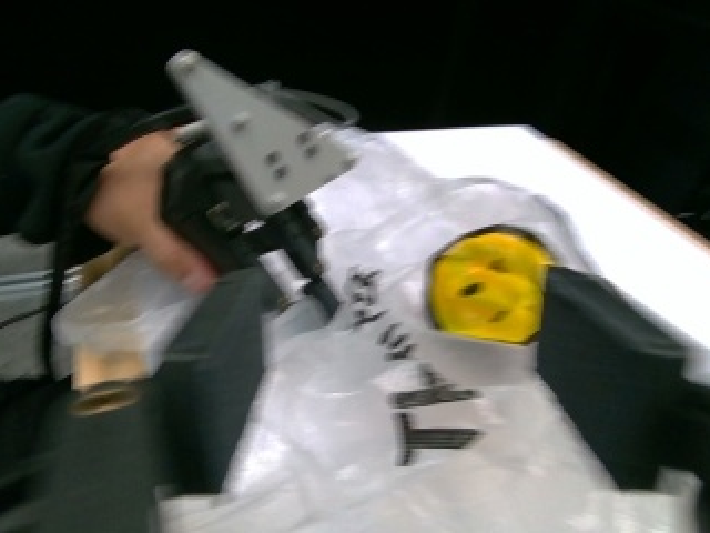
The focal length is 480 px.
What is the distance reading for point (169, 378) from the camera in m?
0.067

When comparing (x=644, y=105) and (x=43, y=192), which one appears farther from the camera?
(x=644, y=105)

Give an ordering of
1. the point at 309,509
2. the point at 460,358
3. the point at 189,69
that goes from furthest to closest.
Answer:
1. the point at 460,358
2. the point at 309,509
3. the point at 189,69

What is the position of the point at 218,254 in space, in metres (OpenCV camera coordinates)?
(-0.072, -0.006, 0.254)

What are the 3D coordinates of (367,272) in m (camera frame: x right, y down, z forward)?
(0.009, 0.004, 0.362)

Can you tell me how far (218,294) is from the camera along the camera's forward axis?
88 millimetres

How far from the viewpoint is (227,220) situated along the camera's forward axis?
0.809 feet

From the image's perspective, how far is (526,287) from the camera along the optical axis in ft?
0.827

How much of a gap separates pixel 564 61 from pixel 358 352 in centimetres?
129.9

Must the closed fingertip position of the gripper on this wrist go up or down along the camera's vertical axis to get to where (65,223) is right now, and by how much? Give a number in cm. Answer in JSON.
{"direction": "up", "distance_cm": 3.2}

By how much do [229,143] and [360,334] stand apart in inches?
6.40

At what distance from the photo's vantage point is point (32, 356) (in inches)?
42.30

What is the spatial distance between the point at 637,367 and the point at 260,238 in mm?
230

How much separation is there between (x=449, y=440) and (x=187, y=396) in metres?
0.231

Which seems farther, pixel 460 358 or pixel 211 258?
pixel 460 358

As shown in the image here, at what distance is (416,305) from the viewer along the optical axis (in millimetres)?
344

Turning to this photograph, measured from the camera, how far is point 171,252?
0.254 metres

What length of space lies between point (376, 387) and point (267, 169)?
0.149 metres

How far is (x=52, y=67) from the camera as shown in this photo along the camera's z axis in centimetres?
91.0

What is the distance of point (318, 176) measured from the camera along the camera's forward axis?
0.226m

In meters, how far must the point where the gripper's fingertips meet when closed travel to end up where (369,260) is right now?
0.259

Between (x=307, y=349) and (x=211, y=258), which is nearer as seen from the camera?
(x=211, y=258)

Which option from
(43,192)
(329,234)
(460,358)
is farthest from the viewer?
(329,234)

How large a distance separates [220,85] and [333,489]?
19.5 centimetres

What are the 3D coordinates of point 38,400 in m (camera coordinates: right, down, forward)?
(-0.231, 0.098, 0.351)

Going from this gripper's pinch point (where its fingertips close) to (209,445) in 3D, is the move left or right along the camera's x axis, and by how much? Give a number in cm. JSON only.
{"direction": "left", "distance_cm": 3.0}

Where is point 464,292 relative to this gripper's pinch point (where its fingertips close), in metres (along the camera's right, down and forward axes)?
(0.050, 0.007, 0.149)
